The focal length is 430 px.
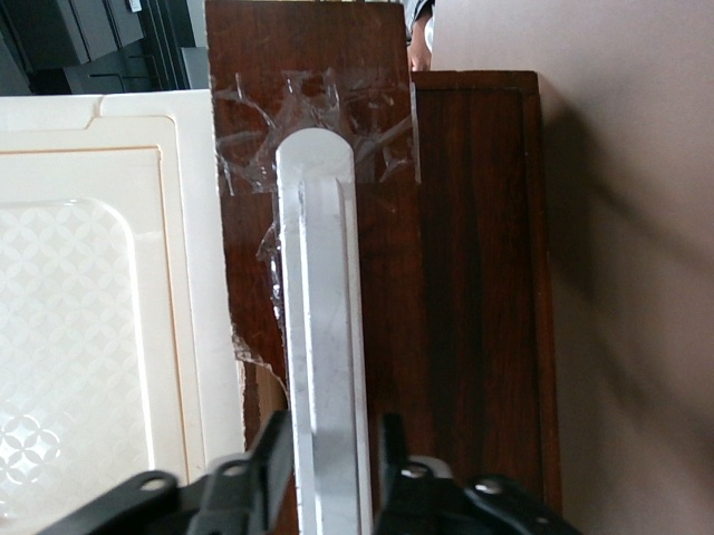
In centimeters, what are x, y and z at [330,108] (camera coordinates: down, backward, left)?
(-6.5, -17.0, 1.2)

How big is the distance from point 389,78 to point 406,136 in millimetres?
23

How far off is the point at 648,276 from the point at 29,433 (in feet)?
1.230

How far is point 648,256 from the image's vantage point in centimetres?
20.6

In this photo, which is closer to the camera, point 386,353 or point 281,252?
point 281,252

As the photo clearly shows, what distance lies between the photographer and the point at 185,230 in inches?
10.93

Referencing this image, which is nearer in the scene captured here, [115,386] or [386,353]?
[386,353]

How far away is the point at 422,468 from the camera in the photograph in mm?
116

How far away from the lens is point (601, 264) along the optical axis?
0.241 metres

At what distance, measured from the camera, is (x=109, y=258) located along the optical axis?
0.276 m

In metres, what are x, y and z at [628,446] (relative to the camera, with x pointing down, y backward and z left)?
(0.093, -0.231, -0.144)

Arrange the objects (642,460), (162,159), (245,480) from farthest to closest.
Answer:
(162,159) > (642,460) > (245,480)

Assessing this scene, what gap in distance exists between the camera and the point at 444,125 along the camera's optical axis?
282mm

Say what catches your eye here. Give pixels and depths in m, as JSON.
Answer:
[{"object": "cream panel", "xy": [99, 302], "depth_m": 0.278}]

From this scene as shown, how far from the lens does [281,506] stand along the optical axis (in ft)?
0.610

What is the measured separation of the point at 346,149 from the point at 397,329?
0.250 ft

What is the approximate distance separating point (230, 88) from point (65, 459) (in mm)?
267

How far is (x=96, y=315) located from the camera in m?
0.278
